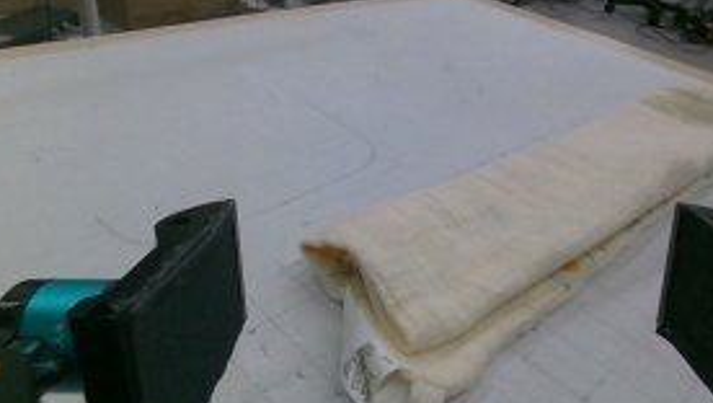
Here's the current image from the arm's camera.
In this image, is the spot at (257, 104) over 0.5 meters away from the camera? no
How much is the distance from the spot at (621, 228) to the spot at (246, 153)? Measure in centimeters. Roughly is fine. approximately 19 centimeters
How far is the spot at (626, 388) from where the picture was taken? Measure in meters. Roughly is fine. approximately 0.19 meters
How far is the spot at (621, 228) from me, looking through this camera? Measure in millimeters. approximately 253 millimeters
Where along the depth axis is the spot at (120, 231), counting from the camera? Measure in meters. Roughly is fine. approximately 0.24 meters
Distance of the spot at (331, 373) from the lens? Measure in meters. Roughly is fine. approximately 0.19 meters
